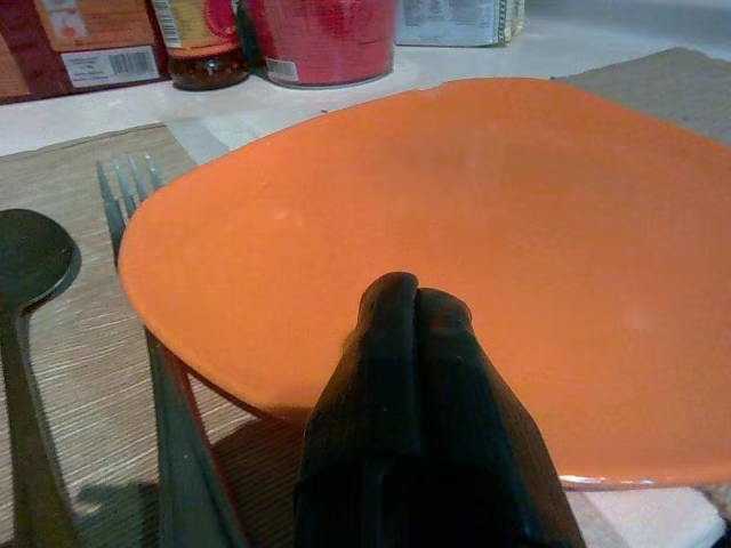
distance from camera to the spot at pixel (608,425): 4.1 inches
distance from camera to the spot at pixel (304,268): 6.1 inches
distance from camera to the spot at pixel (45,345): 5.6 inches
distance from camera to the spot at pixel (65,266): 6.7 inches
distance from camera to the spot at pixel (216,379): 4.7 inches
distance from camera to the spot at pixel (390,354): 2.8 inches
